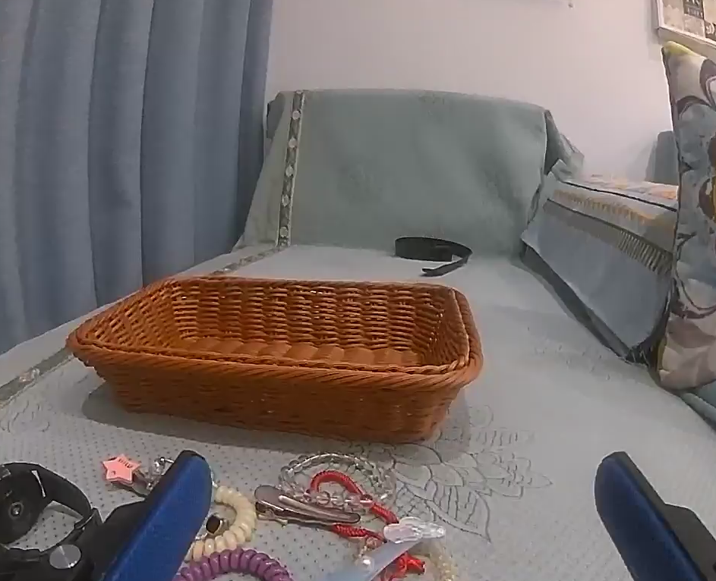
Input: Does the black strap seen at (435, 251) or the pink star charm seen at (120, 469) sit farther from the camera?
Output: The farther one is the black strap.
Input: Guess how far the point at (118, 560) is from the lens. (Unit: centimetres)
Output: I'd say 6.1 centimetres.
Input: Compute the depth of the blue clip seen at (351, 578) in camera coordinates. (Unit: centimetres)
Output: Roughly 17.8 centimetres.
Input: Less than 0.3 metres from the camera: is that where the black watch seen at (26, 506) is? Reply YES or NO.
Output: YES
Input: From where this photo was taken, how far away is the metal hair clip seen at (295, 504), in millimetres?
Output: 222 millimetres from the camera.
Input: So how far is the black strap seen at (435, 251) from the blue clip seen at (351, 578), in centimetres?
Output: About 97.2 centimetres apart.
